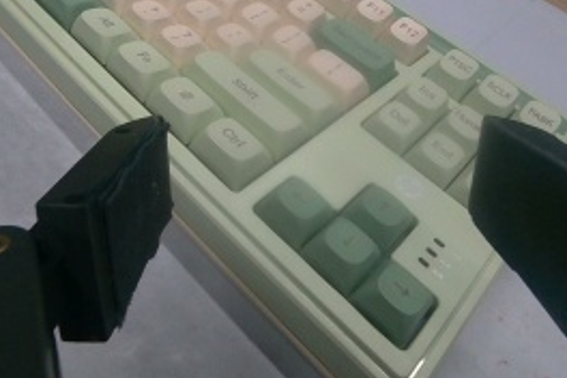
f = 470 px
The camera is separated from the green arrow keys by one hundred thirty-two millimetres.
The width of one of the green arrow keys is seventeen millimetres.
